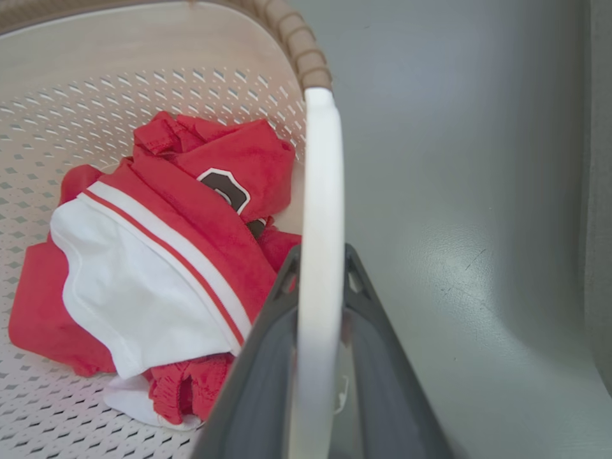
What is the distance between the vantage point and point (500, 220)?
0.759ft

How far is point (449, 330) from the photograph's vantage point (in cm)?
23.3

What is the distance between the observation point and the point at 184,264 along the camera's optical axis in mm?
183

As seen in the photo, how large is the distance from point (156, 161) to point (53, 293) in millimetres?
121

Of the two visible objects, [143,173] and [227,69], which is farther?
[143,173]

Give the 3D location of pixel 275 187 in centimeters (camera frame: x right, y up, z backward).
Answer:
(-2.1, 3.0, -22.2)

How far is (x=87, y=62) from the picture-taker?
0.167 m

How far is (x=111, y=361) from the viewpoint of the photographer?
22.3 cm

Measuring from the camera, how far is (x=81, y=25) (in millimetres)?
143

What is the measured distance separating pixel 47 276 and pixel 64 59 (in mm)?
151

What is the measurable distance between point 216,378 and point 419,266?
162mm

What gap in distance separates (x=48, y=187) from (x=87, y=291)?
0.382 feet

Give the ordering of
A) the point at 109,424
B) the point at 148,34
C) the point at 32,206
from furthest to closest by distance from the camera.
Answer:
the point at 32,206 → the point at 109,424 → the point at 148,34

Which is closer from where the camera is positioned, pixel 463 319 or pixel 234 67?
pixel 234 67

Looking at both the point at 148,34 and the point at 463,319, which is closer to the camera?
the point at 148,34

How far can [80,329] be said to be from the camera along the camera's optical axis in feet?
0.707

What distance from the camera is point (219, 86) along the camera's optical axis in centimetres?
17.5

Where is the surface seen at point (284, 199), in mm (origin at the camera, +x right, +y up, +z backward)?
(-16, 23, -233)

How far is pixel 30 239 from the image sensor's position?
0.251 meters

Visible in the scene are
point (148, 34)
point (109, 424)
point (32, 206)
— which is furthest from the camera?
point (32, 206)

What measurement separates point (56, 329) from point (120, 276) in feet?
0.262

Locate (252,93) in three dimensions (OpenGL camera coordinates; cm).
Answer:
(-3.0, 7.7, -17.6)

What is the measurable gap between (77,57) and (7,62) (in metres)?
0.038
